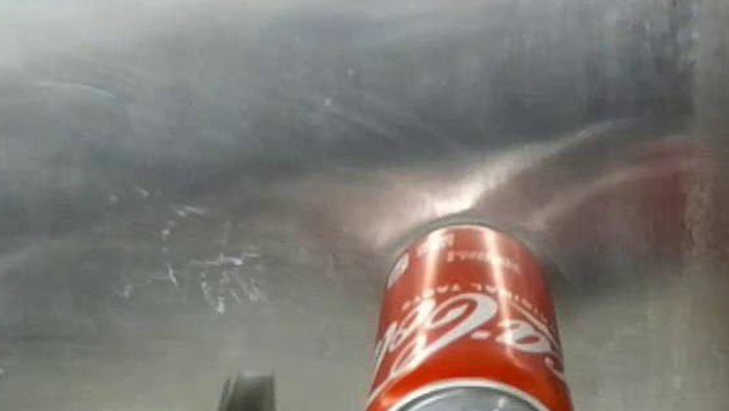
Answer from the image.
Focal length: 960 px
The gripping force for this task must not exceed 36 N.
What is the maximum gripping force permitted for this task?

36 N

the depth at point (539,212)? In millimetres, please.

314 mm

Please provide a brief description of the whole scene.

A red Coca-Cola can is positioned at the bottom of the view, right of centre, against a grey, metallic-looking surface. The surface shows blurred reflections and some pale scratches or marks on the left. A small dark object is partly visible at the bottom edge, to the left of the can.

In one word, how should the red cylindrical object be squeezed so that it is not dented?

Gently

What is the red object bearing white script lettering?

It is a Coca-Cola can.

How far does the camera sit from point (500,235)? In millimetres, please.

313 mm

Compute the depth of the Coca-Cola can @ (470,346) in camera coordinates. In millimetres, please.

241 mm

